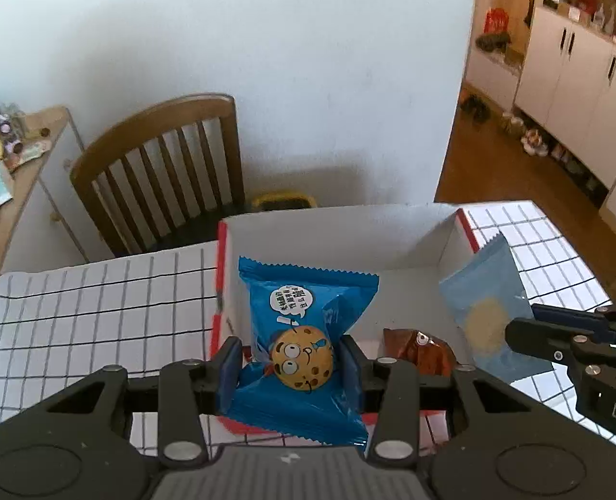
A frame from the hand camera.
### camera to point (107, 305) distance pls
Use inches. Answer in a sentence.
Its depth is about 17.1 inches.

### Can you see whether point (66, 65) or point (63, 364) is farther from the camera? Tell me briefly.
Looks like point (66, 65).

### How far off is point (267, 5) from whoever took this picture (inches)? Tell me briefly.
31.0 inches from the camera.

### Which is nearer to the camera, would you say: point (498, 177) or point (253, 490)? Tell me briefly.
Should be point (253, 490).

### How far away from the viewer does point (35, 53) sit (inches)? Answer in a sentence.
It's 25.9 inches away.

### Measure the straight-line distance from point (267, 5) to point (107, 305). Use inches. Tell me briefly.
About 32.4 inches apart.

